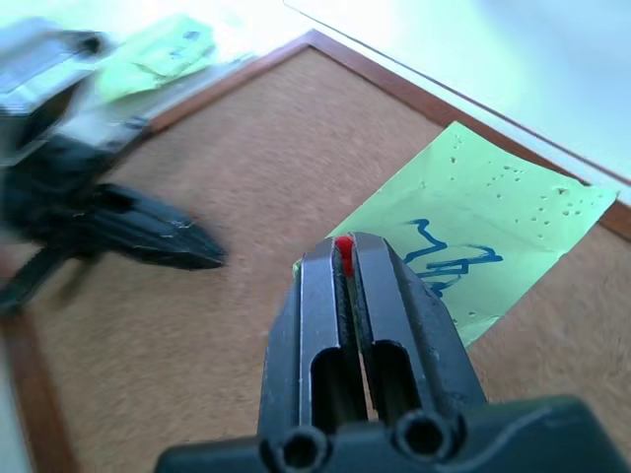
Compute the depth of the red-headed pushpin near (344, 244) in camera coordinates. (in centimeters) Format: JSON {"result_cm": 9.2}
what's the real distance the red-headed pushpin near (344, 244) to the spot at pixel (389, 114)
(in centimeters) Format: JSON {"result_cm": 20.5}
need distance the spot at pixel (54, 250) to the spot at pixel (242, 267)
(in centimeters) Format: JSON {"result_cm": 9.7}
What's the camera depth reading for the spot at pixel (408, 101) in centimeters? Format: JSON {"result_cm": 27.4}
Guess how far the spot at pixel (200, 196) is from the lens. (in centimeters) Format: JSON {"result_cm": 25.0}
